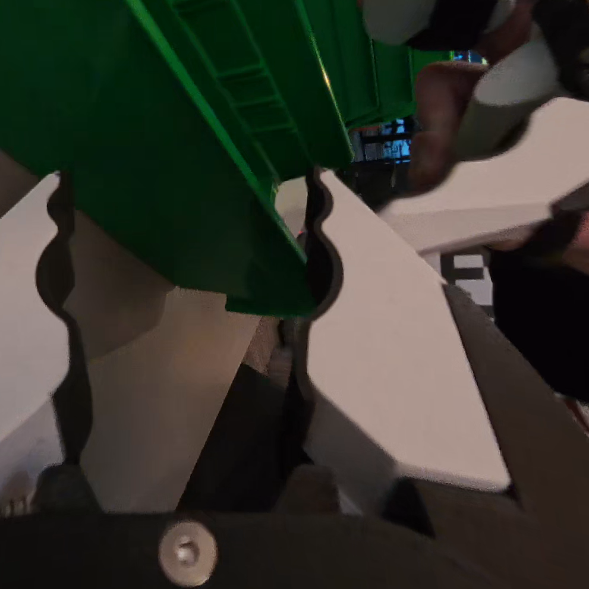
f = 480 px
In camera coordinates, the surface at (237, 182) has a depth of 0.15 m.
Straight-line distance, the surface at (179, 586) to the surface at (138, 245): 0.20 m.
Measured from the camera, the surface at (179, 586) is 0.05 m away.
Looking through the camera, the surface at (186, 100) is about 0.12 m away.
Between the surface at (60, 195) and the surface at (237, 182), the distance is 0.06 m.
From the lens, the surface at (138, 245) is about 0.23 m away.
The depth of the surface at (32, 419) is 0.06 m.
The camera's distance to the surface at (60, 195) comes out to 0.11 m.
